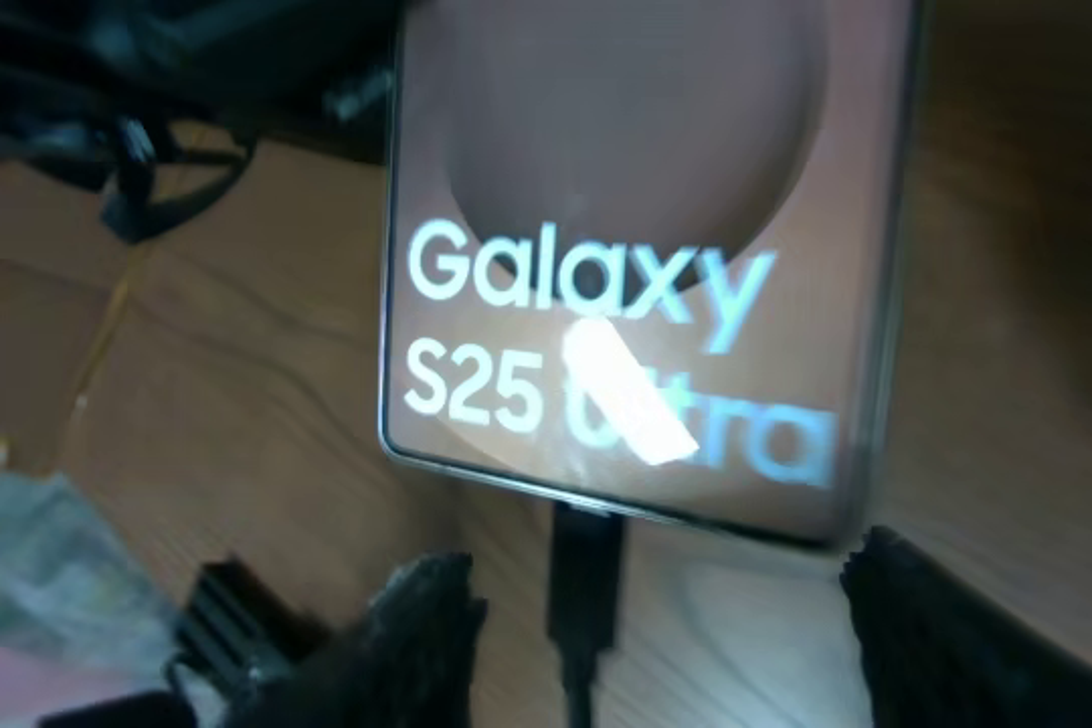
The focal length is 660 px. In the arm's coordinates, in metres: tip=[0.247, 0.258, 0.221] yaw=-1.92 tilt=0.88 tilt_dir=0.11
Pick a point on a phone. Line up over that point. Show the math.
Phone: pixel (648, 144)
Going straight down, the gripper lands at: (885, 596)
Offset right in the image ≈ 0.014 m, after correcting for the viewing angle (in raw pixels, the point is left of the landing spot)
Offset up in the image ≈ 0.059 m
Image right, in the arm's axes = (cos(yaw), sin(yaw)) = (cos(-1.92), sin(-1.92)) = (-0.342, -0.940)
Image up, in the arm's axes = (-sin(yaw), cos(yaw)) = (0.940, -0.342)
Move = offset right · image right + offset up · image up = 0.014 · (-0.342, -0.940) + 0.059 · (0.940, -0.342) = (0.051, -0.033) m
Goal = tip + move = (0.247, 0.258) + (0.051, -0.033) = (0.298, 0.225) m
Distance to move = √(0.051² + (-0.033)²) = 0.061 m
Lined up before the move (within 0.02 m)? 0.061 ≥ 0.02, so no
